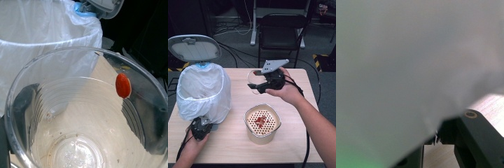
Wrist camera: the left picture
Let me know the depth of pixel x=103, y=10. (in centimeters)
27.9 cm.
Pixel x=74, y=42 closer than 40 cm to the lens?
Yes.
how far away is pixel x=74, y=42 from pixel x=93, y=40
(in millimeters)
The distance is about 39 mm.
